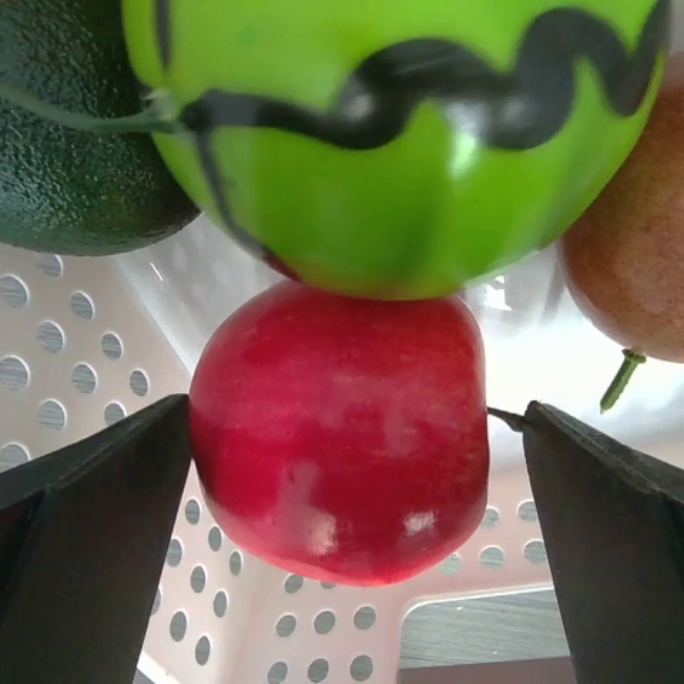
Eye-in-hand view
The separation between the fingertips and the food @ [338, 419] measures 41 mm.
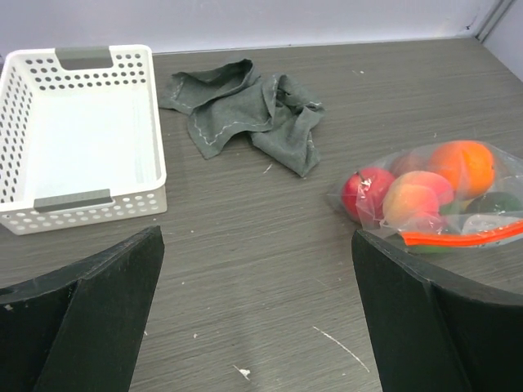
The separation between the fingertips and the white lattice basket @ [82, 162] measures 422 mm.
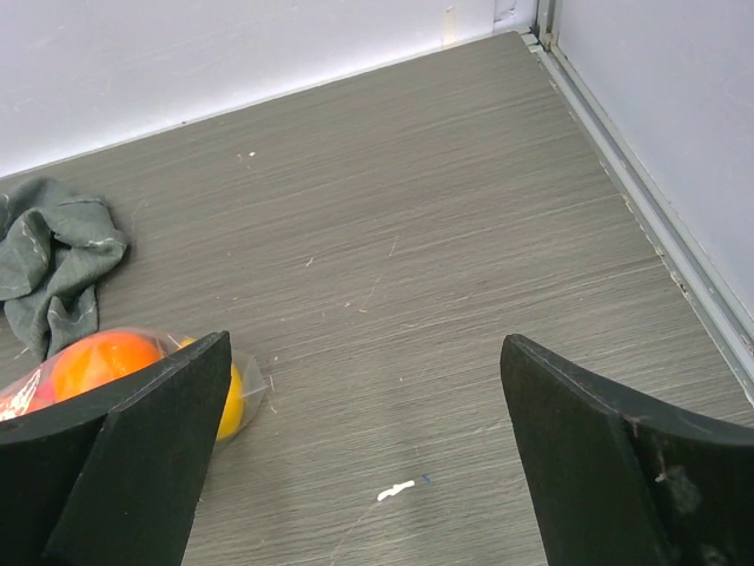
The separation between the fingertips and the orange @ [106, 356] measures 251 mm.
